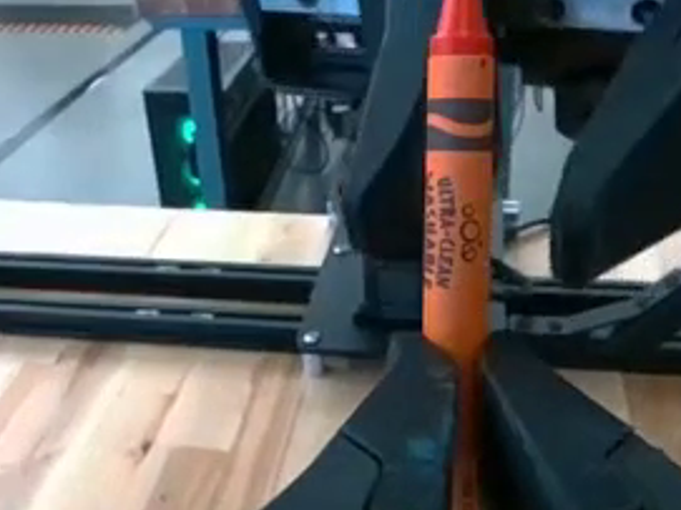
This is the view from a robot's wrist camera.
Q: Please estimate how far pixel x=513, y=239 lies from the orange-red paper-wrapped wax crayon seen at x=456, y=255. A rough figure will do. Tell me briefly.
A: Approximately 535 millimetres.
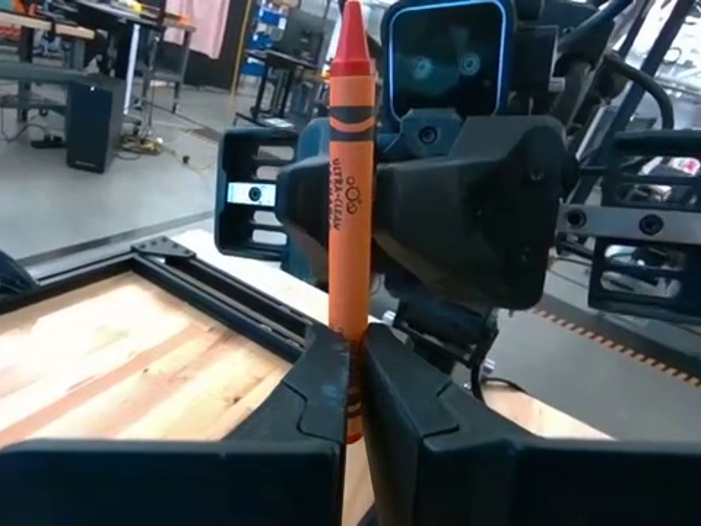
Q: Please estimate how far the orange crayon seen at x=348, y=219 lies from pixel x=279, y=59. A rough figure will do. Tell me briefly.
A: Approximately 5955 millimetres.
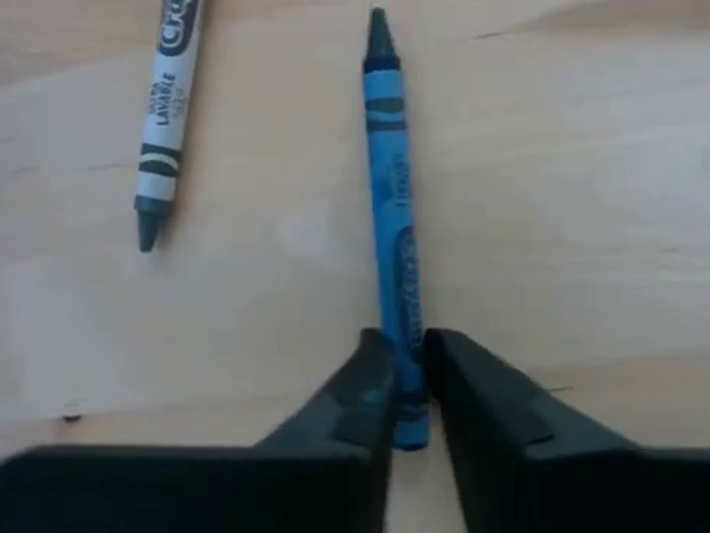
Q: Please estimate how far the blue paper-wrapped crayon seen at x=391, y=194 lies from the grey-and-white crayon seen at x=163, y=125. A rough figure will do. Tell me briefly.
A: Approximately 48 millimetres.
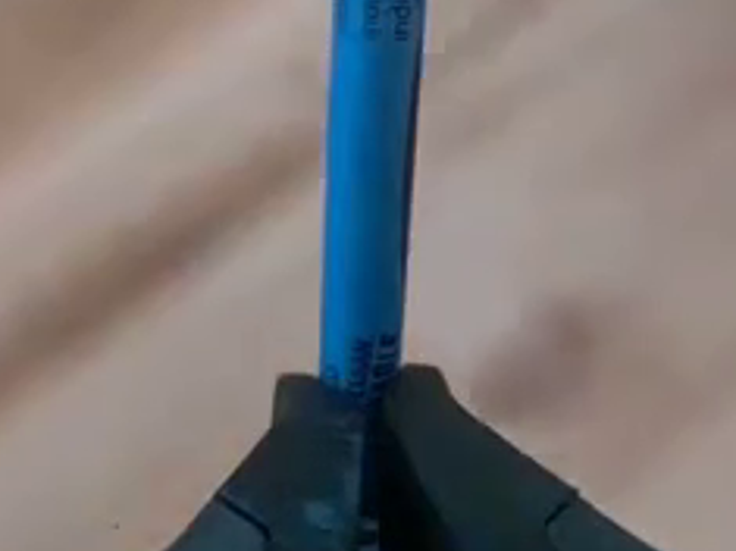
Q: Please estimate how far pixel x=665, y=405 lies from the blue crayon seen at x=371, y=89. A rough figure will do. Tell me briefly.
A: Approximately 164 millimetres.
